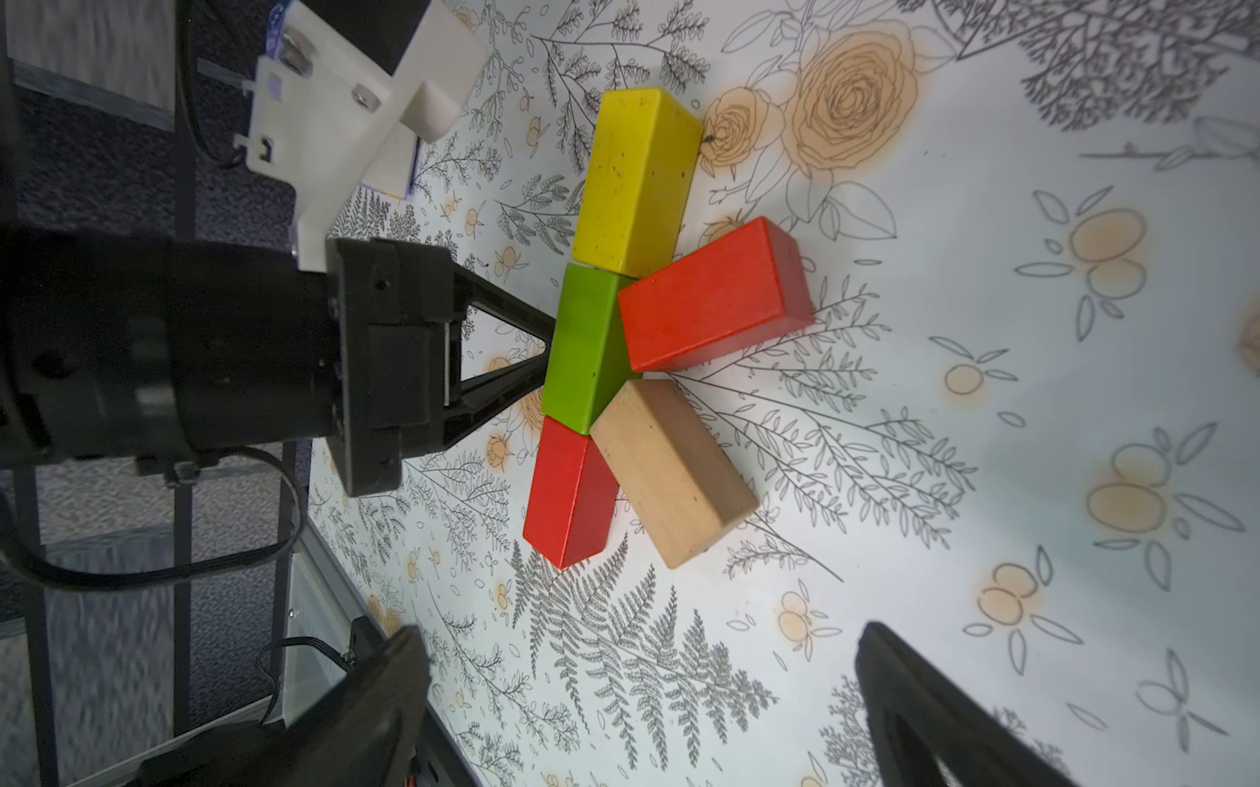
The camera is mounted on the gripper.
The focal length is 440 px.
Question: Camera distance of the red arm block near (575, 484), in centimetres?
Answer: 18.3 cm

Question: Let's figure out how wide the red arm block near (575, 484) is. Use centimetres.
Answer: 3.8 cm

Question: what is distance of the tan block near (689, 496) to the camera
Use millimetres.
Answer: 149 mm

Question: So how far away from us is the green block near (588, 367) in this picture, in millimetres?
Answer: 176 mm

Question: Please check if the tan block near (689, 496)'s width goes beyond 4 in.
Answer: No

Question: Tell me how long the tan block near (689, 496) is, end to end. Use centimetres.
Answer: 6.0 cm

